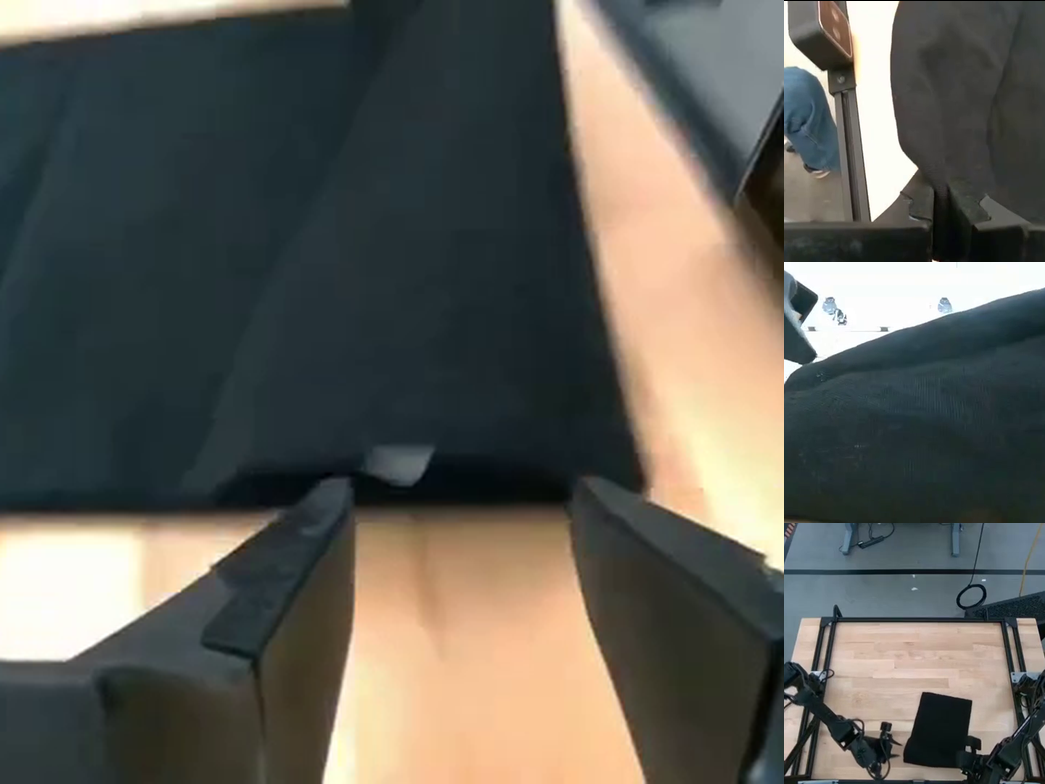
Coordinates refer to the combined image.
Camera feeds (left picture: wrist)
Question: Is the pointing axis of your fingers within 40 mm of the small white tag at <397, 463>? Format: JSON
Answer: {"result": true}

Question: Along the gripper's forward direction, how far do the fingertips have left to the small white tag at <397, 463> (millimetres)? A rough figure will do. Format: JSON
Answer: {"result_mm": 55}

